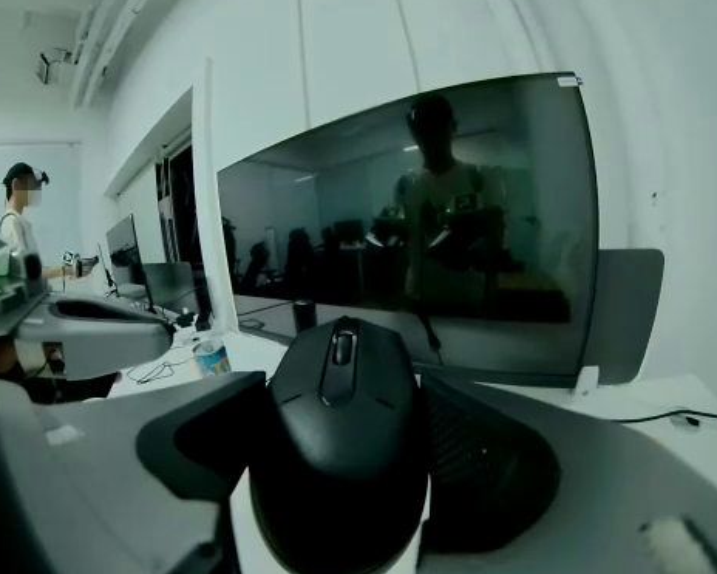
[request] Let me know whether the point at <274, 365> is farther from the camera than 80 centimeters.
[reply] nope
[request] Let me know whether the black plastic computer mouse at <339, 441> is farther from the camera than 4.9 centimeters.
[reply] yep
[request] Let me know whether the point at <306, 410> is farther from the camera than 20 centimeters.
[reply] nope
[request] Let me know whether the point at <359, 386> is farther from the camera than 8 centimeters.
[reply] yep
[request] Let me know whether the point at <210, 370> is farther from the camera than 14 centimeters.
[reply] yep
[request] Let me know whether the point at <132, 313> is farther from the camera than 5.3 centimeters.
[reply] yep
